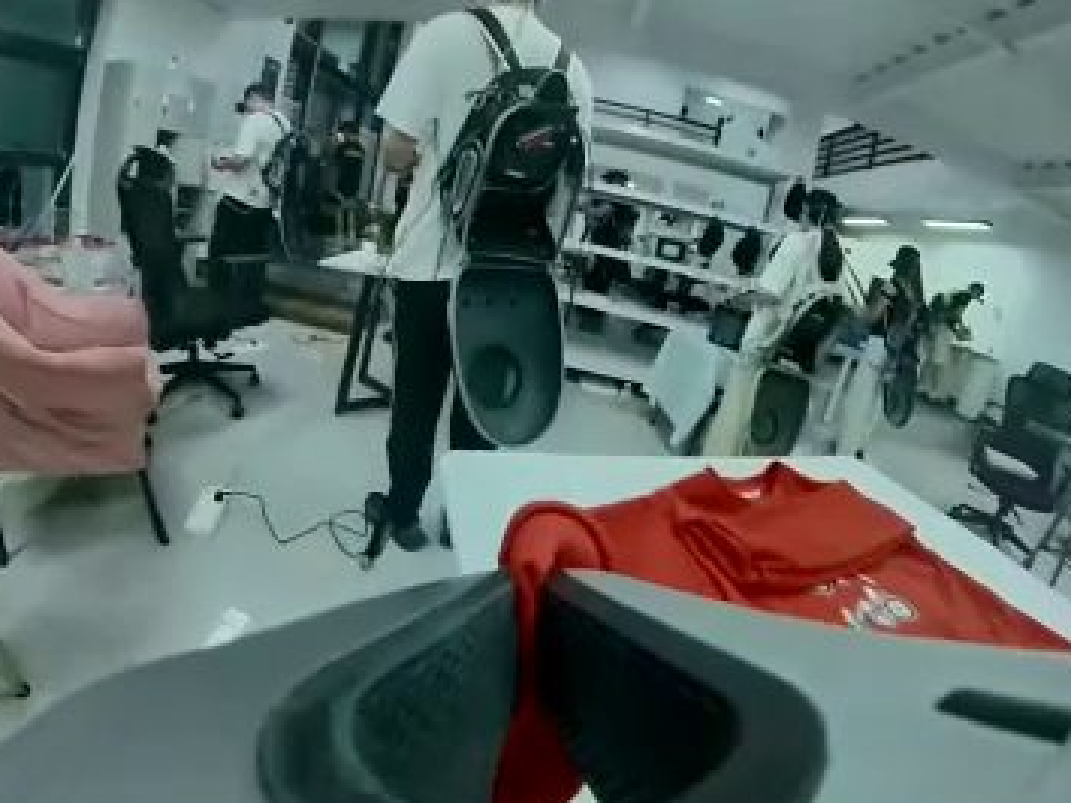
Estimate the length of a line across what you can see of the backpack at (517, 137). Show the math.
True size ≈ 44.1 cm
Edges: (496, 254), (531, 67)
Size in the image = √((531 − 496)² + (254 − 67)²) = 190 px
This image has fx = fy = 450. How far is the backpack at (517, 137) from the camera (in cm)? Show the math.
Depth = focal length × true size / size in the image = 450 × 44.1 / 190 = 104.4 cm
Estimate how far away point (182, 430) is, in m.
1.669
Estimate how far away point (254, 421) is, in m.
1.898
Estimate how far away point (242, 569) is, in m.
1.138
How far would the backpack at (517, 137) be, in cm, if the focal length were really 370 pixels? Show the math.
Depth = focal length × true size / size in the image = 370 × 44.1 / 190 = 85.9 cm
